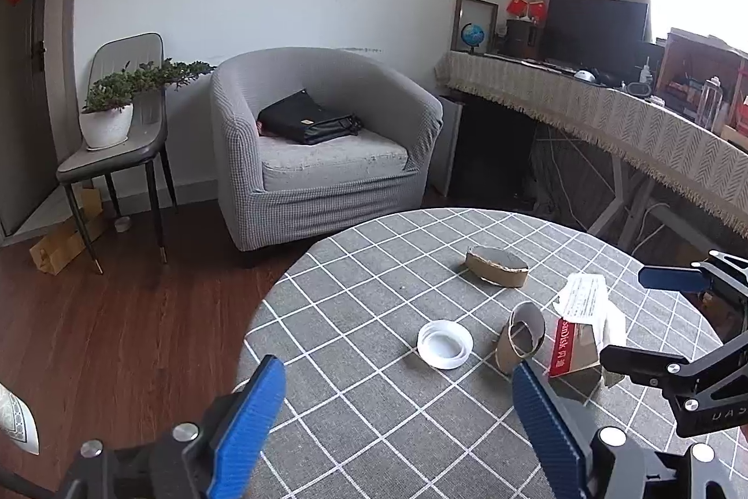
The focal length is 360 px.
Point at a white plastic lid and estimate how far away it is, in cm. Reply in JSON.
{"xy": [444, 343], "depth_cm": 25.9}
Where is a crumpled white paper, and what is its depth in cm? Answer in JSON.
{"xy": [587, 297], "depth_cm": 23.7}
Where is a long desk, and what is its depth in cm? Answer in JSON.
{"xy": [659, 134], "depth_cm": 67.9}
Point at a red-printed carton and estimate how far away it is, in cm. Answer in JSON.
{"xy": [573, 351], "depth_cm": 24.4}
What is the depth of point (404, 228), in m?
0.393
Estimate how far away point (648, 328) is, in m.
0.290
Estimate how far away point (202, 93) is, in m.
1.170
